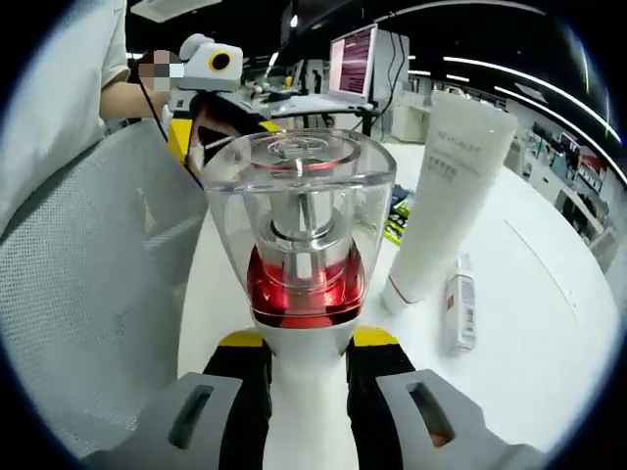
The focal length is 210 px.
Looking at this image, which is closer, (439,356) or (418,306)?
(439,356)

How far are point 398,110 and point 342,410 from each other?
3986 mm

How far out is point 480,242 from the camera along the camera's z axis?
0.253 metres

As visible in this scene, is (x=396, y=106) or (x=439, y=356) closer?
(x=439, y=356)

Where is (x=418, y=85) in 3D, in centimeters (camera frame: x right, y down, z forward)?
(272.3, -375.8, 363.1)

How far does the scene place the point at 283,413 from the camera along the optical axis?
0.117 meters

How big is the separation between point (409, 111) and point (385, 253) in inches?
144.93

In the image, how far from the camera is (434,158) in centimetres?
10.5

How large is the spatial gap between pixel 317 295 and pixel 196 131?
268mm

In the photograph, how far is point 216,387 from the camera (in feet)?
0.162

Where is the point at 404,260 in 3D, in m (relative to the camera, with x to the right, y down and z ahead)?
(0.075, 0.020, 0.152)

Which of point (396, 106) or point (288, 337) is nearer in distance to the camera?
point (288, 337)

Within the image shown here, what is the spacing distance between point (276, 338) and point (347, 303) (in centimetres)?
3.2

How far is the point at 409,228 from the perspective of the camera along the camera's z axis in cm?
14.2

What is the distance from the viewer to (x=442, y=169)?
3.98 inches

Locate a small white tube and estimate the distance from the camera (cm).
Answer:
(459, 307), 14.9 cm

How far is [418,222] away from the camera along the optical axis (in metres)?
0.130

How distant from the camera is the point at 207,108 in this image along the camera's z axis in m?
0.205
